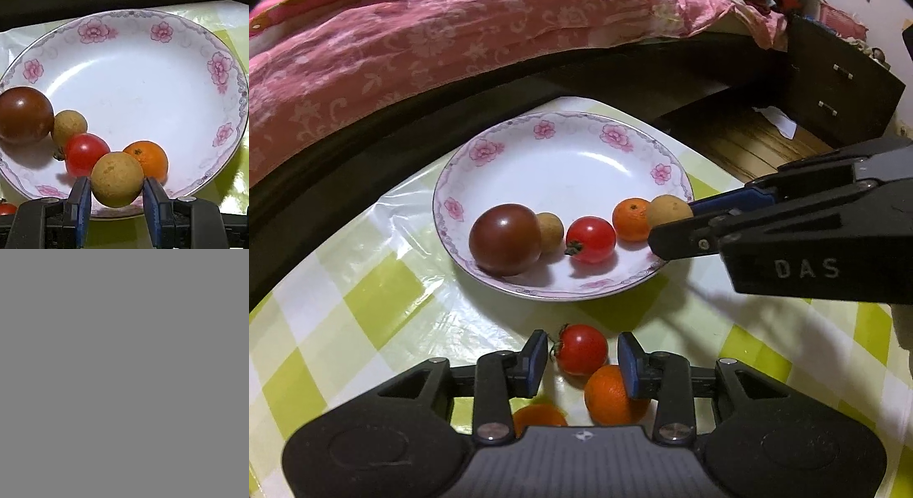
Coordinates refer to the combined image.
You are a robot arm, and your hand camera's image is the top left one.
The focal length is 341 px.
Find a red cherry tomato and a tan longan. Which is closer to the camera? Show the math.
Red cherry tomato: pixel (85, 152), depth ~ 20.4 cm
Tan longan: pixel (69, 126), depth ~ 22.5 cm
Compare the depths: 20.4 < 22.5
Closer to the camera: red cherry tomato
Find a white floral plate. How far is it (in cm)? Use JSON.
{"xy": [141, 72], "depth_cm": 27.3}
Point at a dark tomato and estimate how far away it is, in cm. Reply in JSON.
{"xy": [21, 114], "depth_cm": 20.9}
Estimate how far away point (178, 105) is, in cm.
24.8
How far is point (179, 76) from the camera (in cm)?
26.2
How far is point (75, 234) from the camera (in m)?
0.099
